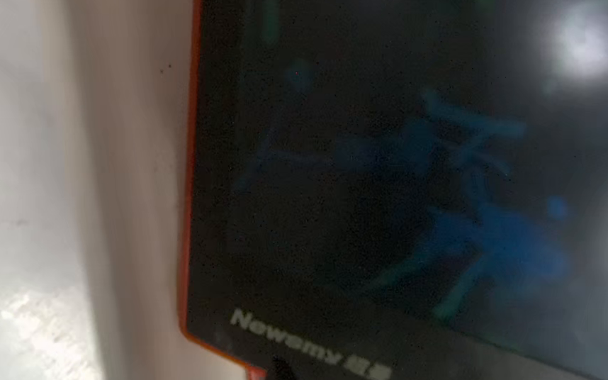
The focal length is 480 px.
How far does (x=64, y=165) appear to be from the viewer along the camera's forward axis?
0.106 metres

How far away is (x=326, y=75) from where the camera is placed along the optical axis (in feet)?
0.290

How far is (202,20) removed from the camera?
0.301ft

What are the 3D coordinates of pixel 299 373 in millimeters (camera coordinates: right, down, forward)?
(-2, 34, 105)

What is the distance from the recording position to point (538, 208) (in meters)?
0.088

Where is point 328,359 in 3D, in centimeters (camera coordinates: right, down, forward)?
(0.4, 3.1, 10.3)

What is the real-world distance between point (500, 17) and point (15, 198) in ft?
0.346

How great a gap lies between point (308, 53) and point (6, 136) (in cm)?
7.1

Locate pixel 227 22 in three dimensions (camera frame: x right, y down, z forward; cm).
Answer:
(-1.5, -3.1, 9.0)

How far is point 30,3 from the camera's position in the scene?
0.092 meters

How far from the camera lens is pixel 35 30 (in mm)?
94

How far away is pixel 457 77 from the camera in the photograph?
8.4 centimetres

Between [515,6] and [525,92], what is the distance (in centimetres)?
1.3

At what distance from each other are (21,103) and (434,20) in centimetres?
8.7

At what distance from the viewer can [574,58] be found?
0.257 feet

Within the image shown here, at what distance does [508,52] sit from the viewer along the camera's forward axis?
8.1cm
